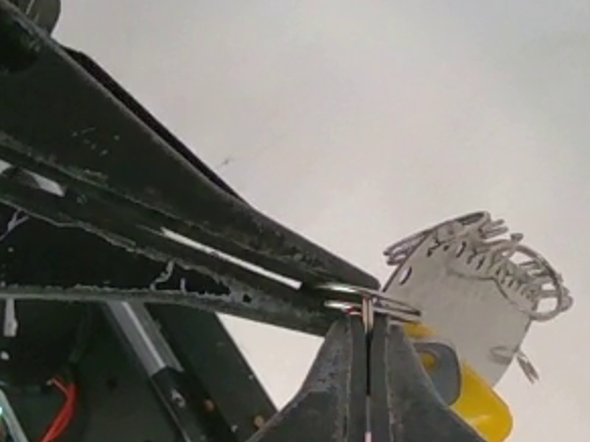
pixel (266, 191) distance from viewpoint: 0.47 m
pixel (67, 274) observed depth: 0.13 m
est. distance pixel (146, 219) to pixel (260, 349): 0.32 m
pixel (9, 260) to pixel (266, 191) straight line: 0.35 m
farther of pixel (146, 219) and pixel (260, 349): Pixel (260, 349)
